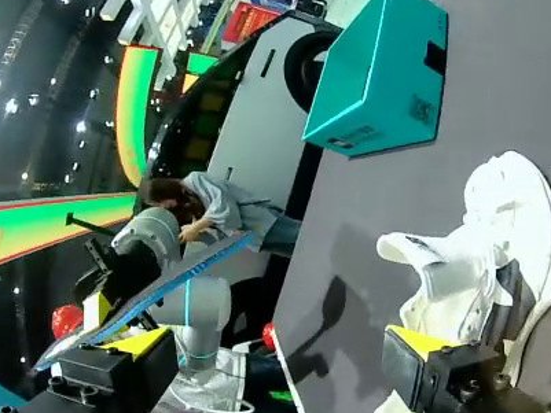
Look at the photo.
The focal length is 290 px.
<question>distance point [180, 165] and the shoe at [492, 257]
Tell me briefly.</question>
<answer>Estimated: 9 feet.</answer>
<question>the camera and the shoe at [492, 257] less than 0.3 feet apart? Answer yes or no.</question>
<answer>no</answer>
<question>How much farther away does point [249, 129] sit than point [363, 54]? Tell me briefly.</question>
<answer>About 6 feet.</answer>
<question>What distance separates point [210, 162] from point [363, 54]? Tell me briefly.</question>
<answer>7 feet or so.</answer>
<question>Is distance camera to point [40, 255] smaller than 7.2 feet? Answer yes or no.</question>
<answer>no</answer>
